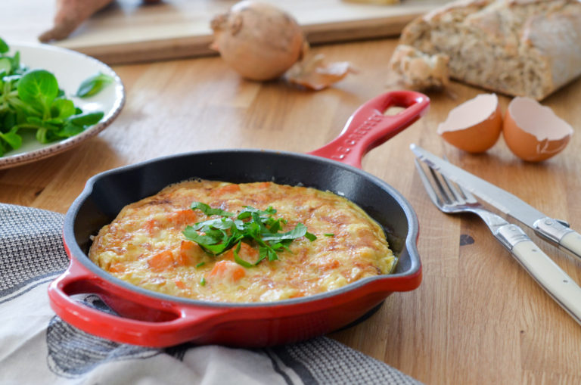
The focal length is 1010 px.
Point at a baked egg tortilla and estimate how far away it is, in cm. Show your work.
Pixel: (223, 273)
Opposite edges: (91, 246), (386, 243)
Size in pixels = √((386 − 91)² + (246 − 243)²) = 295 px
True size ≈ 16.6 cm
Depth = focal length × true size ÷ size in pixels = 1010 × 16.6 ÷ 295 = 56.8 cm
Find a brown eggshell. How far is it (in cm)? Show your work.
Pixel: (534, 130)
Opposite edges: (506, 111), (562, 149)
Size in pixels = √((562 − 506)² + (149 − 111)²) = 68 px
True size ≈ 4.9 cm
Depth = focal length × true size ÷ size in pixels = 1010 × 4.9 ÷ 68 = 72.8 cm
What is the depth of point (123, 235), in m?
0.58
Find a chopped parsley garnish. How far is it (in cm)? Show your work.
Pixel: (243, 231)
Opposite edges: (186, 228), (316, 238)
Size in pixels = √((316 − 186)² + (238 − 228)²) = 130 px
True size ≈ 7.4 cm
Depth = focal length × true size ÷ size in pixels = 1010 × 7.4 ÷ 130 = 57.5 cm
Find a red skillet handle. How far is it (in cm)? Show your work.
Pixel: (122, 326)
Opposite edges: (48, 293), (204, 332)
Size in pixels = √((204 − 48)² + (332 − 293)²) = 161 px
True size ≈ 7.8 cm
Depth = focal length × true size ÷ size in pixels = 1010 × 7.8 ÷ 161 = 48.9 cm
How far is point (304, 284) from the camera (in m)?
0.54
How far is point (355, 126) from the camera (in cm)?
66.6
